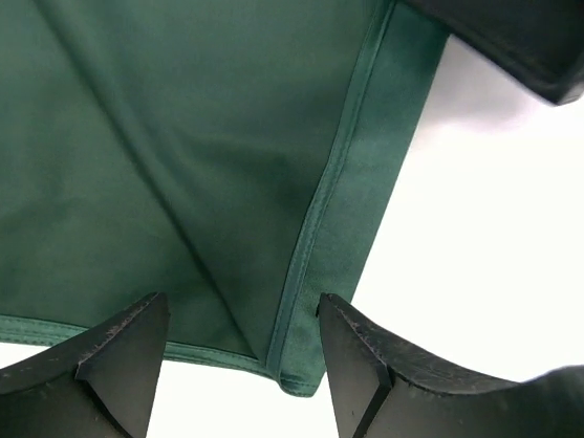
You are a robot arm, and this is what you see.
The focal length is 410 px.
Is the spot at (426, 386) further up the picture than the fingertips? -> No.
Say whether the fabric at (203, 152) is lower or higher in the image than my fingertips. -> Higher.
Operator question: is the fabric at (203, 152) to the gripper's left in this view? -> Yes.
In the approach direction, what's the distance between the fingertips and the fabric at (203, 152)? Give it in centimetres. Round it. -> 7
